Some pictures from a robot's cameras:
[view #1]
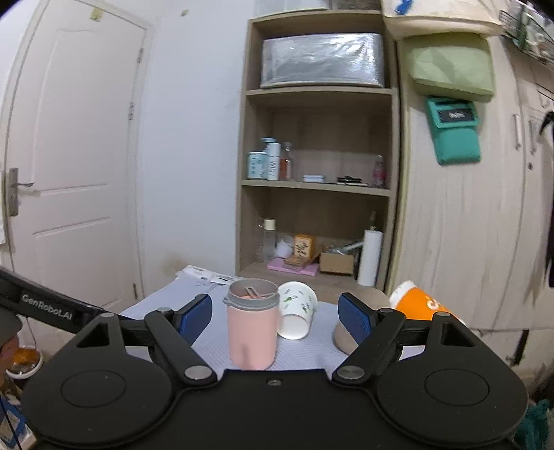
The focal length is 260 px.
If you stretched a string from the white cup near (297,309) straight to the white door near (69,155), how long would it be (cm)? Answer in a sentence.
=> The 3D distance between the white cup near (297,309) and the white door near (69,155) comes to 125cm.
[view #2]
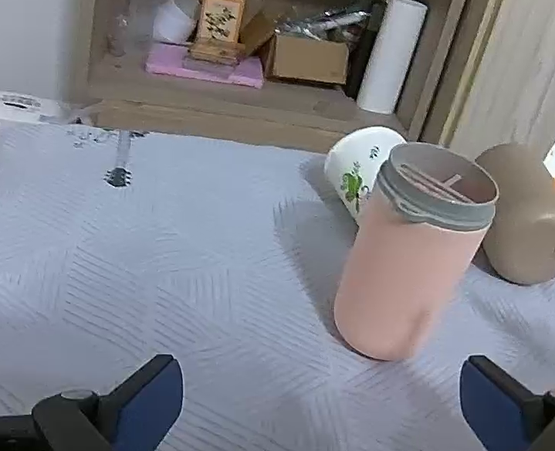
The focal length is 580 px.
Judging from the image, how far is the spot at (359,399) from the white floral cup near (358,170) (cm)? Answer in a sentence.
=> The segment joining the spot at (359,399) and the white floral cup near (358,170) has a length of 18cm.
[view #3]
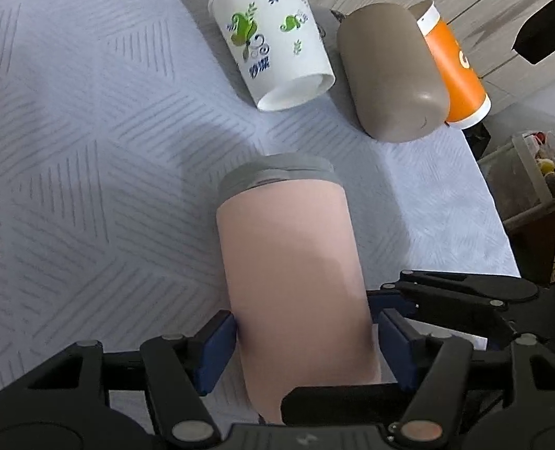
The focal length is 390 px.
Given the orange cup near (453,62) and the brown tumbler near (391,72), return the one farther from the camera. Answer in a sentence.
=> Seen from the camera, of the orange cup near (453,62) and the brown tumbler near (391,72) the further one is the orange cup.
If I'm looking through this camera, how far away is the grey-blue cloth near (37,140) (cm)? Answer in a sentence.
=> The depth of the grey-blue cloth near (37,140) is 16cm.
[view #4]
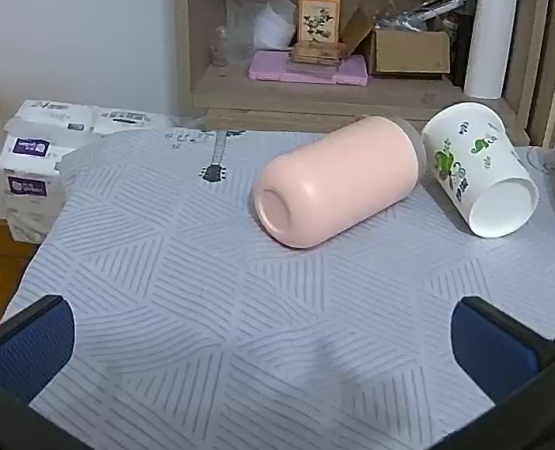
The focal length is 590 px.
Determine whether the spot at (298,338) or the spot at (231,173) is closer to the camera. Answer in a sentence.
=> In the comparison between the spot at (298,338) and the spot at (231,173), the closer to the camera is the spot at (298,338).
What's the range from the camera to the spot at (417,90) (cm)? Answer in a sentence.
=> Relative to the camera, the spot at (417,90) sits at a depth of 85cm.
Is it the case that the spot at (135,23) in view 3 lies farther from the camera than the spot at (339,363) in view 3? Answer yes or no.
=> yes
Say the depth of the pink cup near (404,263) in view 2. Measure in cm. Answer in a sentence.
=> Along the camera's viewing axis, the pink cup near (404,263) in view 2 is 28cm out.
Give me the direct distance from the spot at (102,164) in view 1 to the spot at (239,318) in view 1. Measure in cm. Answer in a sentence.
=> The distance of the spot at (102,164) in view 1 from the spot at (239,318) in view 1 is about 130cm.
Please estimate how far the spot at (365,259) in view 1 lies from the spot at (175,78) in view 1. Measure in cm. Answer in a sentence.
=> The estimated distance from the spot at (175,78) in view 1 to the spot at (365,259) in view 1 is 137cm.
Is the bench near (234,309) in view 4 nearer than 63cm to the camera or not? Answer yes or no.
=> yes
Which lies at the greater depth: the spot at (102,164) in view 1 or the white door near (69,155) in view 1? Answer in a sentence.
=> Of the spot at (102,164) in view 1 and the white door near (69,155) in view 1, the one farther from the camera is the spot at (102,164) in view 1.
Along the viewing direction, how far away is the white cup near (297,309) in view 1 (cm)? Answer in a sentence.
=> The distance between the lens and the white cup near (297,309) in view 1 is 38cm.
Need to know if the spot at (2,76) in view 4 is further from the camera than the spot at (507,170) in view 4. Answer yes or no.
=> yes
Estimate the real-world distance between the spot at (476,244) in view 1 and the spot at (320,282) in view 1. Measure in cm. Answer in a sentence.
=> The spot at (476,244) in view 1 and the spot at (320,282) in view 1 are 51cm apart.
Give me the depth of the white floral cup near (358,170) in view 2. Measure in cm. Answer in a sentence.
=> From the lens, the white floral cup near (358,170) in view 2 is about 41cm away.
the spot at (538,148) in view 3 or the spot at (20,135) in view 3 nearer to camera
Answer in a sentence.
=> Of the spot at (538,148) in view 3 and the spot at (20,135) in view 3, the shallower in depth is the spot at (20,135) in view 3.
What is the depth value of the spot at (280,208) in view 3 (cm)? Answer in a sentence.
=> The photo places the spot at (280,208) in view 3 at a depth of 16cm.
